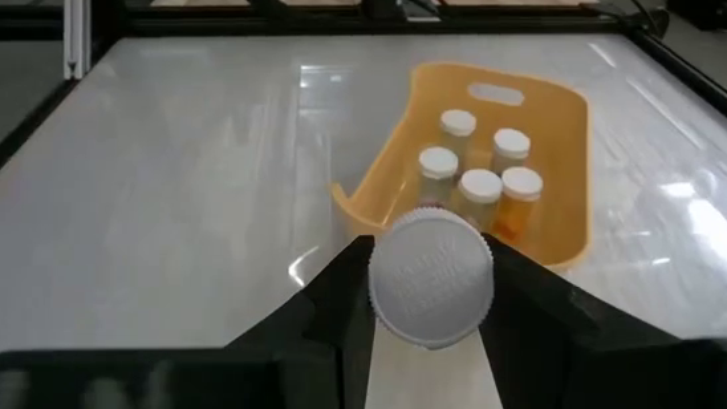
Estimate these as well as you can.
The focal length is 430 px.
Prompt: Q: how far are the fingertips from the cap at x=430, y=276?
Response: 24 millimetres

